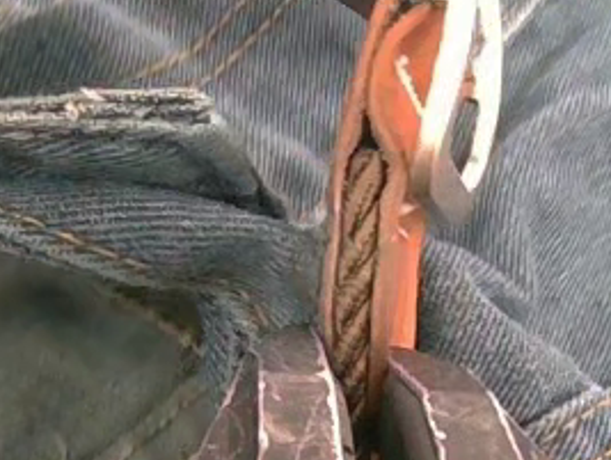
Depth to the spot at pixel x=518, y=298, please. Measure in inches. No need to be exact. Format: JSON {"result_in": 6}
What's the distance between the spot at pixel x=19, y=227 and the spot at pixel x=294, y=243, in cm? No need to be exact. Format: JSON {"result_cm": 4}
